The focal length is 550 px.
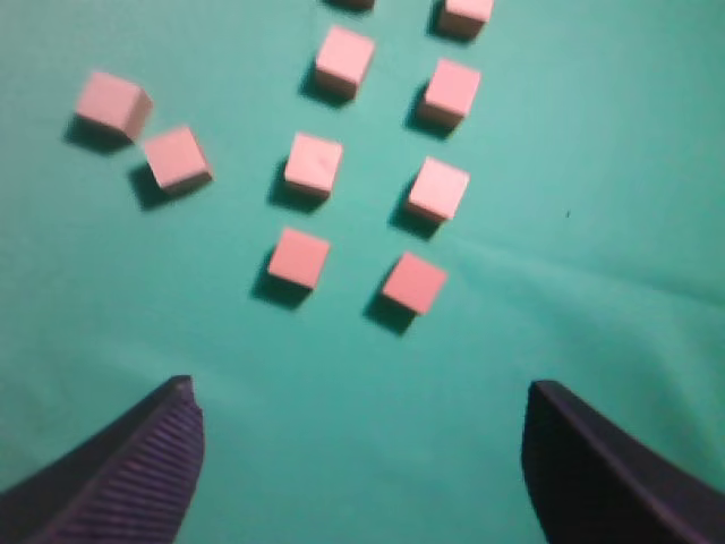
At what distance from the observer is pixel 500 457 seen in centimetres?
36.0

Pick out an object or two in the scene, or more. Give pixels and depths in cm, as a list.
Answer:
- table [589, 204]: 39.4 cm
- cubes [312, 164]: 34.5 cm

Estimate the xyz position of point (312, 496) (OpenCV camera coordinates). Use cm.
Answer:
(-3.3, 15.3, 34.8)

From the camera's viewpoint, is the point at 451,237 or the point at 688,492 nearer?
the point at 688,492

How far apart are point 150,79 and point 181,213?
3.68 inches

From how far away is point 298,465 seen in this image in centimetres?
35.0

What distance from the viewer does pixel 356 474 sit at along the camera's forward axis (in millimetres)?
352

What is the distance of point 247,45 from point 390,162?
0.126m

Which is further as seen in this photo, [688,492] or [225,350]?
[225,350]

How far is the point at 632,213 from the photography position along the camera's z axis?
39.7 cm

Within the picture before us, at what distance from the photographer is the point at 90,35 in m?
0.374

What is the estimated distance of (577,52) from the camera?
410 mm

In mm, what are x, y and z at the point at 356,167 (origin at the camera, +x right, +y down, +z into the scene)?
(-6, -57, 376)

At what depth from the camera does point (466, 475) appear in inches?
14.06

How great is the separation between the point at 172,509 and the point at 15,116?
1.146 ft

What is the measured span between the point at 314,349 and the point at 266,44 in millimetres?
209

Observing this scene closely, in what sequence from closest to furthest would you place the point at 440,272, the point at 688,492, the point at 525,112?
1. the point at 688,492
2. the point at 440,272
3. the point at 525,112

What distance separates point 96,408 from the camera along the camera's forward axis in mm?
341
